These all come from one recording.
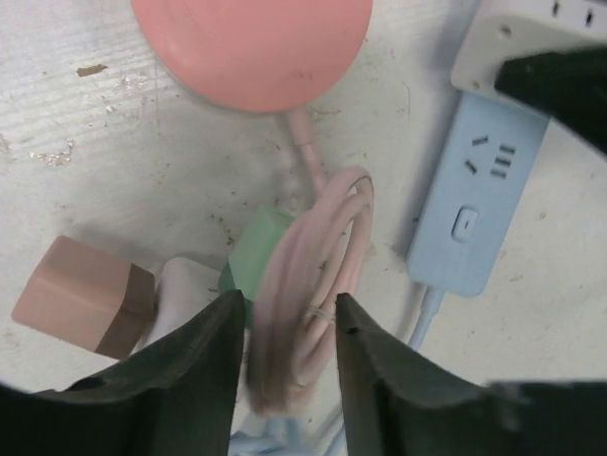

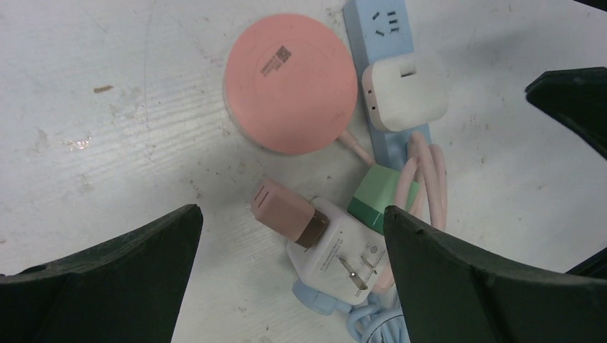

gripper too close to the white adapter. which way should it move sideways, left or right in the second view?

left

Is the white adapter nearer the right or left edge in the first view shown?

right

